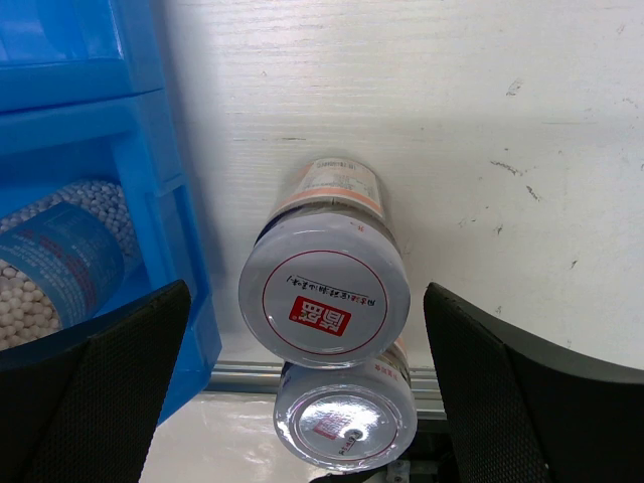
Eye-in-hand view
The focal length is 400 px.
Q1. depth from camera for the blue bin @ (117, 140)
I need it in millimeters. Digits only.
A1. 155

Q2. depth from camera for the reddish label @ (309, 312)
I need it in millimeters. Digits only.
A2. 141

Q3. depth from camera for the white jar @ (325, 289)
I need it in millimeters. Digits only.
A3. 136

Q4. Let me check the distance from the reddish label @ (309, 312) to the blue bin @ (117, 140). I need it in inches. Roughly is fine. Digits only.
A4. 4

